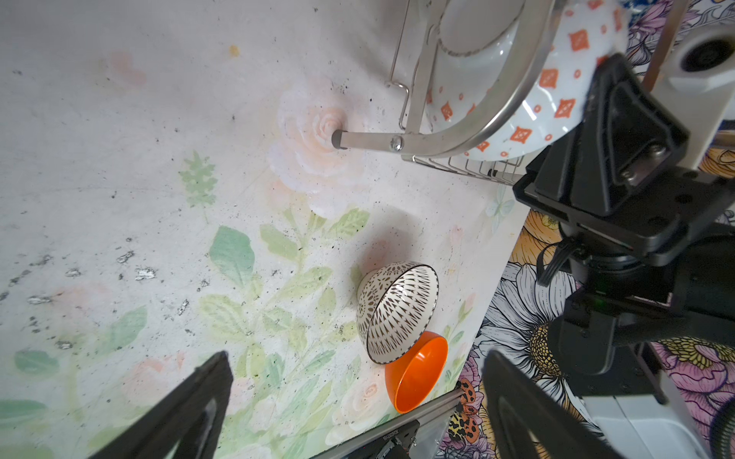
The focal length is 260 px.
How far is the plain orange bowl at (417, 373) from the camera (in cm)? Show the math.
Real size ~ 11.6 cm
Edges: (388, 396), (448, 347)
Size in pixels = sqrt((448 - 388)**2 + (396 - 347)**2) = 77 px
Depth = focal length * real size / size in pixels = 260 * 11.6 / 77 = 39.2 cm
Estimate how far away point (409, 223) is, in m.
0.336
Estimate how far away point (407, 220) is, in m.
0.332
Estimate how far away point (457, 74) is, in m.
0.150
